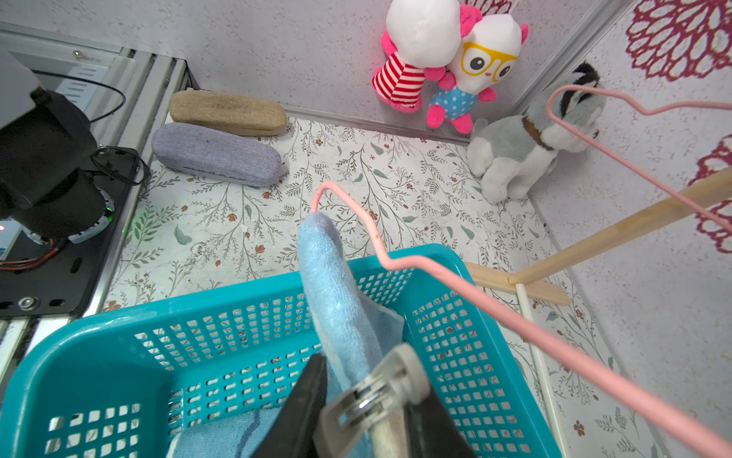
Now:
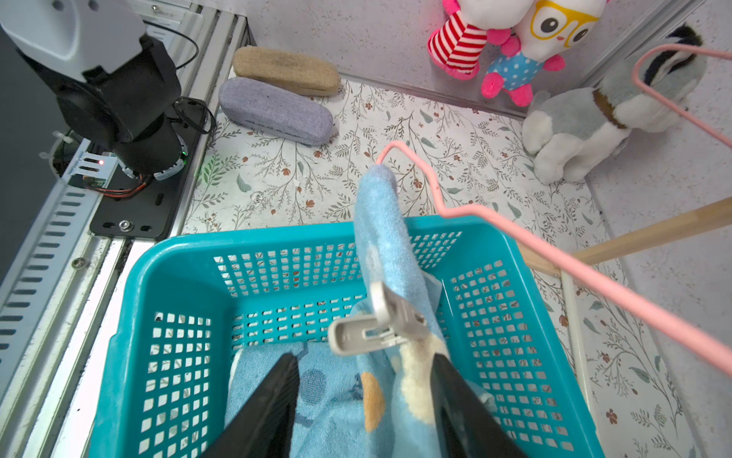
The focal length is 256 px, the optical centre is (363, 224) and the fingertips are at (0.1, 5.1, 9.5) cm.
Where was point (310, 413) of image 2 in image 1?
out of view
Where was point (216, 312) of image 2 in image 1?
[147, 394]
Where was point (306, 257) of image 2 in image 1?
[251, 316]
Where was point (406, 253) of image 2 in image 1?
[358, 311]
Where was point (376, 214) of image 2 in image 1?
[318, 271]
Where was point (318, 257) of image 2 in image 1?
[265, 314]
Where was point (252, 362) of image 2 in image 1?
[192, 449]
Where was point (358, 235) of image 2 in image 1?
[306, 289]
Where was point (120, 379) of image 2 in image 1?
out of view
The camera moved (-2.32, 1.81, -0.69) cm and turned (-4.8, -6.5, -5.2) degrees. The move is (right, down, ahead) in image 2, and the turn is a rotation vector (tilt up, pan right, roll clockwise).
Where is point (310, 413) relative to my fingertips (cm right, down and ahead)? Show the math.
Same point in image 1: out of view, so can't triangulate
Depth by eye ≈ 22.5 cm
Right of the camera ≈ -4.6 cm
Down from the camera ≈ 15.5 cm
From the fingertips = (right, down, depth) − fingertips = (-4.6, 15.5, 22.5) − (0.1, 5.1, 9.5) = (-4.7, 10.4, 13.0) cm
Would closing now pinch that exact spot? no
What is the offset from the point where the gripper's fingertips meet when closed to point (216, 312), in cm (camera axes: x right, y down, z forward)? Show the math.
Same point in image 1: (147, 394)
Lens distortion: small
Corrected for the turn = (147, 394) rotated by (4.8, 6.5, 5.2) degrees = (189, 336)
Disparity in x = 189 − 216 = -27 px
Pixels from centre = 189 − 363 = -174 px
Depth = (focal length × move right − pixels from centre × move ahead) ÷ disparity = (256 × (-2.32) − (-174) × (-0.69)) ÷ (-27) = (-593.92 − 120.06) ÷ (-27) = -713.98 ÷ (-27) = 26.4 cm
Right of the camera ≈ -15.1 cm
Down from the camera ≈ 8.5 cm
From the fingertips = (right, down, depth) − fingertips = (-15.1, 8.5, 26.4) − (0.1, 5.1, 9.5) = (-15.2, 3.4, 16.9) cm
Would closing now pinch that exact spot? no
